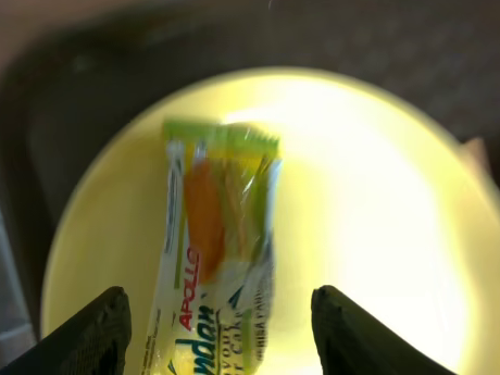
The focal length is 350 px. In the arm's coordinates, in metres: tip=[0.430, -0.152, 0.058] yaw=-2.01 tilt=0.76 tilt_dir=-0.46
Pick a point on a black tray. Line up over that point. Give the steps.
Black tray: pixel (437, 41)
Where the gripper would land: (213, 299)
Gap right in the image ≈ 0.119 m
Gap up in the image ≈ 0.133 m
Image right, in the arm's axes = (cos(yaw), sin(yaw)) = (cos(-2.01), sin(-2.01)) = (-0.425, -0.905)
Image up, in the arm's axes = (-sin(yaw), cos(yaw)) = (0.905, -0.425)
Move = gap right · image right + gap up · image up = 0.119 · (-0.425, -0.905) + 0.133 · (0.905, -0.425) = (0.070, -0.164) m
Goal = tip + move = (0.430, -0.152) + (0.070, -0.164) = (0.500, -0.316) m
Length of the move = √(0.070² + (-0.164)²) = 0.178 m
Lined up before moving (within 0.02 m)? 0.178 ≥ 0.02, so no
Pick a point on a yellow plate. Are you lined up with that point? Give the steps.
Yellow plate: pixel (394, 232)
Where the gripper would land: (213, 299)
Gap right in the image ≈ 0.081 m
Gap up in the image ≈ 0.029 m
Image right, in the arm's axes = (cos(yaw), sin(yaw)) = (cos(-2.01), sin(-2.01)) = (-0.425, -0.905)
Image up, in the arm's axes = (-sin(yaw), cos(yaw)) = (0.905, -0.425)
Move = gap right · image right + gap up · image up = 0.081 · (-0.425, -0.905) + 0.029 · (0.905, -0.425) = (-0.008, -0.086) m
Goal = tip + move = (0.430, -0.152) + (-0.008, -0.086) = (0.422, -0.238) m
Length of the move = √((-0.008)² + (-0.086)²) = 0.086 m
Lined up (within 0.02 m)? 0.086 ≥ 0.02, so no
